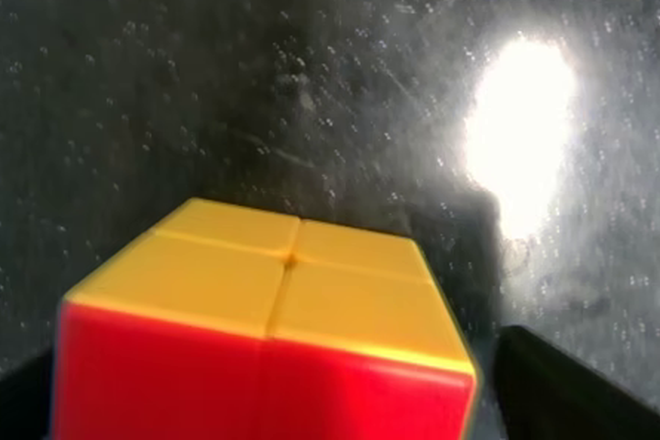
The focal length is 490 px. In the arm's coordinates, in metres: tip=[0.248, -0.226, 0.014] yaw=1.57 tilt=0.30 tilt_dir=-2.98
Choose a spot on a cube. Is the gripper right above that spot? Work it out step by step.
Cube: at (273, 280)
Going straight down, the gripper lands at: (323, 300)
Error right in the image ≈ -0.007 m
Error up in the image ≈ 0.019 m
Image right, in the arm's axes = (cos(yaw), sin(yaw)) = (cos(1.57), sin(1.57)) = (0.001, 1.000)
Image up, in the arm's axes = (-sin(yaw), cos(yaw)) = (-1.000, 0.001)
Move = error right × image right + error up × image up = -0.007 × (0.001, 1.000) + 0.019 × (-1.000, 0.001) = (-0.019, -0.007) m
Target = tip + move = (0.248, -0.226) + (-0.019, -0.007) = (0.229, -0.233) m
Distance to move = √((-0.019)² + (-0.007)²) = 0.02025 m
Lined up (within 0.02 m)? 0.02025 ≥ 0.02, so no
